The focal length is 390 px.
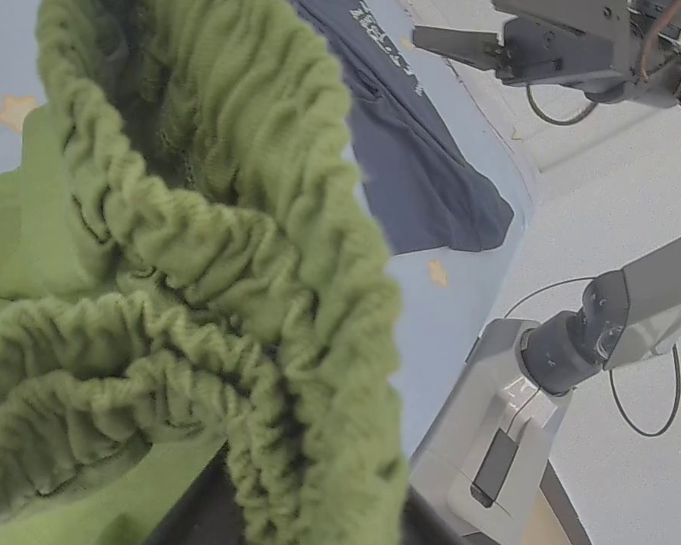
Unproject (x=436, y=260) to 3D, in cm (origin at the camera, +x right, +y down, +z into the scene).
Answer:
(11.6, -1.4, 47.4)

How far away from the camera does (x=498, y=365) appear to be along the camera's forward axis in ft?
1.47

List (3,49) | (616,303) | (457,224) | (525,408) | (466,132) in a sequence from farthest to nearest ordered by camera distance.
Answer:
(466,132)
(457,224)
(525,408)
(616,303)
(3,49)

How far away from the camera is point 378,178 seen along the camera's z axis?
0.44m

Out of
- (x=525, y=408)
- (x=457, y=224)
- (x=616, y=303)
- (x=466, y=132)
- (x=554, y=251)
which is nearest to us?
(x=616, y=303)

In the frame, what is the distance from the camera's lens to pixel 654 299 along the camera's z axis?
1.095 ft

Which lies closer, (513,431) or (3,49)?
(3,49)

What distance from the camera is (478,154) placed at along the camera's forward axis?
2.064ft

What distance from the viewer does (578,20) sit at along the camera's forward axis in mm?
160

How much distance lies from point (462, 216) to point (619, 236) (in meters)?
0.45

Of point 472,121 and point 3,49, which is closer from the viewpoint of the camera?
point 3,49

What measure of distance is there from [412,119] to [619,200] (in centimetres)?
48.4

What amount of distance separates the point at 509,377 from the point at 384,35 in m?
0.54

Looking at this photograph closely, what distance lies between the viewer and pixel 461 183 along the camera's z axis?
0.51m

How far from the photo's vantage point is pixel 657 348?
0.35 meters

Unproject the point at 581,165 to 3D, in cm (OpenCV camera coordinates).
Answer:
(47.4, -19.7, 69.0)

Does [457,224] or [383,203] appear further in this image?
[457,224]

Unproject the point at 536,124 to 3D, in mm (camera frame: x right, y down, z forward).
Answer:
(390, -281, 703)

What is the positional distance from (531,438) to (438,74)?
1.955 feet

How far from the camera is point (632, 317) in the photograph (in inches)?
13.57

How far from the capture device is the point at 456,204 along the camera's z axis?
1.685ft

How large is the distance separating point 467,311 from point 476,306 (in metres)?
0.02

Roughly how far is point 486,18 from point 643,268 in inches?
21.74
